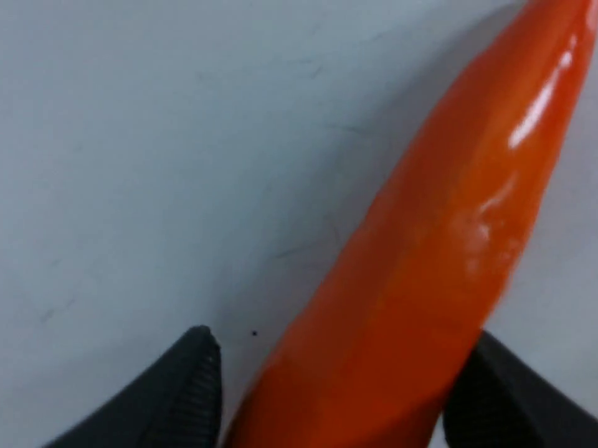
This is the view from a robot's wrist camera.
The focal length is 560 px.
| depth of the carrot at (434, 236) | 9 centimetres. |
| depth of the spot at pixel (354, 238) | 10 centimetres. |
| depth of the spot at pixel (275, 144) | 11 centimetres. |
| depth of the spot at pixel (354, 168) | 11 centimetres. |
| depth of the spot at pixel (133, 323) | 13 centimetres. |
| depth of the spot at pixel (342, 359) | 9 centimetres. |
